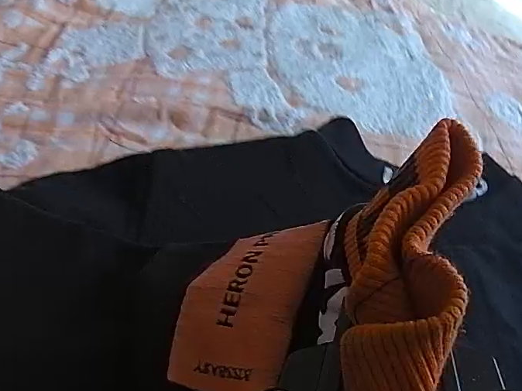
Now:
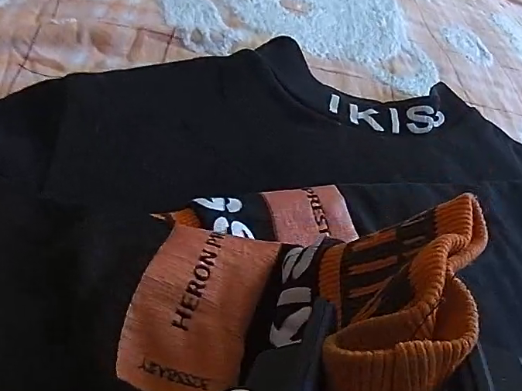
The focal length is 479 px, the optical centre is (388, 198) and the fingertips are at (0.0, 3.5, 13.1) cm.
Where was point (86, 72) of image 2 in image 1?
[169, 148]
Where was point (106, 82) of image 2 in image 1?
[187, 157]
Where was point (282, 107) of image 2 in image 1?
[341, 180]
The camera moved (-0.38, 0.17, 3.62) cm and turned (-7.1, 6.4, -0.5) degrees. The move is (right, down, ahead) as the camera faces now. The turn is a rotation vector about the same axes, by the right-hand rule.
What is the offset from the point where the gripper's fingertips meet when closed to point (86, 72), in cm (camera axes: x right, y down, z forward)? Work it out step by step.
Same point in image 1: (169, 148)
Lens distortion: too large to triangulate
Depth by eye ≈ 19.0 cm
Right of the camera ≈ -14.4 cm
Down from the camera ≈ -6.0 cm
Offset = (right, down, depth) - fingertips = (-14.4, -6.0, 19.0) - (0.0, 3.5, 13.1) = (-14.4, -9.5, 5.9) cm
Between the fingers? no
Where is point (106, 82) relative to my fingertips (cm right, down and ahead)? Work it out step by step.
Same point in image 1: (187, 157)
Lens distortion: too large to triangulate
Depth by eye ≈ 19.3 cm
Right of the camera ≈ -13.3 cm
Down from the camera ≈ -5.5 cm
Offset = (right, down, depth) - fingertips = (-13.3, -5.5, 19.3) - (0.0, 3.5, 13.1) = (-13.3, -9.0, 6.2) cm
Between the fingers? no
